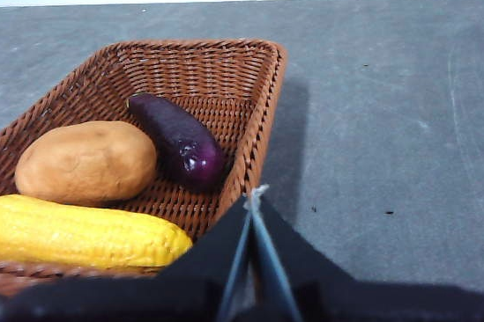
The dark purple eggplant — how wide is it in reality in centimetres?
About 3.7 cm.
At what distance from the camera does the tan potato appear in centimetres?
About 24.9 cm.
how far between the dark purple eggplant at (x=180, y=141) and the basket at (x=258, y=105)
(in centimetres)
About 6.5 cm.
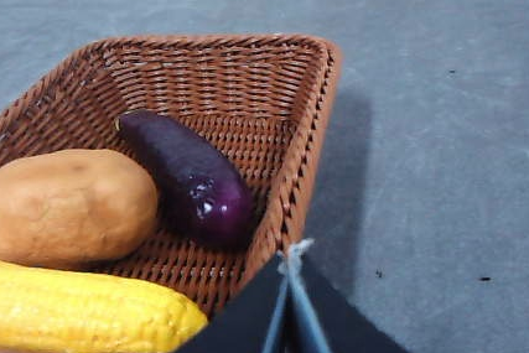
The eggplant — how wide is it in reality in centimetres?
About 3.8 cm.
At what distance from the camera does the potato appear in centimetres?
About 25.0 cm.
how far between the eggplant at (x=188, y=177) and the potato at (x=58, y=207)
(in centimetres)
About 6.1 cm.
